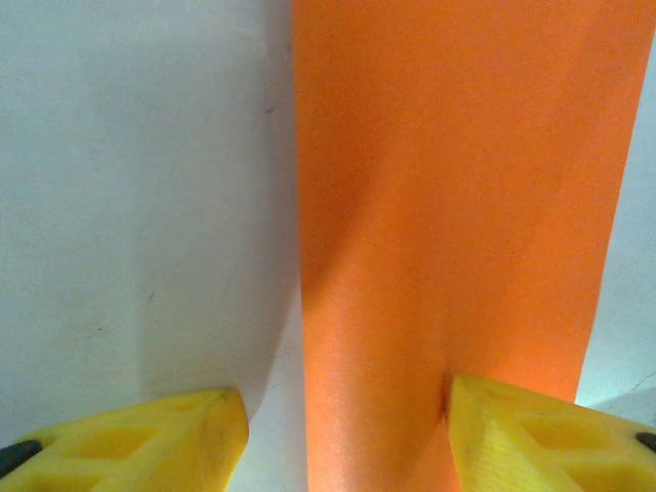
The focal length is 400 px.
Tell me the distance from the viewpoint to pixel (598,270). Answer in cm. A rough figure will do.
11 centimeters
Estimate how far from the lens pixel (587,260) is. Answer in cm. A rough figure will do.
11 centimeters
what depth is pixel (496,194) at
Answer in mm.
89 millimeters
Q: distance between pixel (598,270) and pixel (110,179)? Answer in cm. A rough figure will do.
12 centimeters
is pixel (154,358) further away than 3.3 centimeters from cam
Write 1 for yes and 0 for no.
1
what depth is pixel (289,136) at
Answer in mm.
76 millimeters
